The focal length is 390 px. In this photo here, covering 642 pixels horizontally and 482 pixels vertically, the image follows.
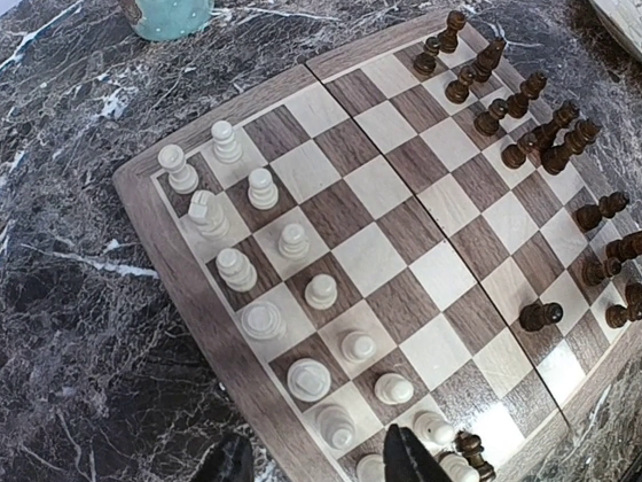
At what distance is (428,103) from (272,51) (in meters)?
0.13

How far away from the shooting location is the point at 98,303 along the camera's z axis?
0.21 m

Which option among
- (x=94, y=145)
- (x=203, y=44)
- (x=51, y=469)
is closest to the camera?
(x=51, y=469)

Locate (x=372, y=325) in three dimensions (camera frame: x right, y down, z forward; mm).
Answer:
(26, 43, 198)

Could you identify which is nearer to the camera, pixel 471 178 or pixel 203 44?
pixel 471 178

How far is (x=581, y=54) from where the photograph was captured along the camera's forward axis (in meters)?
0.31

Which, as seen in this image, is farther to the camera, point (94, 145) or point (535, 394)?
point (94, 145)

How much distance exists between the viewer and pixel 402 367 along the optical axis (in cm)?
19.3

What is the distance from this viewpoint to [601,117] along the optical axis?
0.28 meters

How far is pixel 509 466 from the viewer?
0.18 meters

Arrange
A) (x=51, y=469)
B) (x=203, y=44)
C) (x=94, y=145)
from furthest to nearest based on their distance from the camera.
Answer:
(x=203, y=44)
(x=94, y=145)
(x=51, y=469)

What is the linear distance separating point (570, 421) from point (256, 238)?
0.21 meters

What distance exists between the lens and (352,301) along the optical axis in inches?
7.90

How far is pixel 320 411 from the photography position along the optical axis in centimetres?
18.4

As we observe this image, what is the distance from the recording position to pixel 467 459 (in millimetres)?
174

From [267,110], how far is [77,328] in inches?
7.14

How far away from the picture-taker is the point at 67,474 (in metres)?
0.18

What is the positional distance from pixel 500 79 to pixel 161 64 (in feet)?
0.84

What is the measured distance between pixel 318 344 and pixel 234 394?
0.05 meters

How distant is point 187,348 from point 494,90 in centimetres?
26.5

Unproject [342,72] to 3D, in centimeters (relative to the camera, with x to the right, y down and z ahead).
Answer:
(1.4, -11.0, 24.1)

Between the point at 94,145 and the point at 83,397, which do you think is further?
the point at 94,145

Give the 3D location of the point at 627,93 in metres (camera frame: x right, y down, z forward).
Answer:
(0.316, -0.150, 0.299)
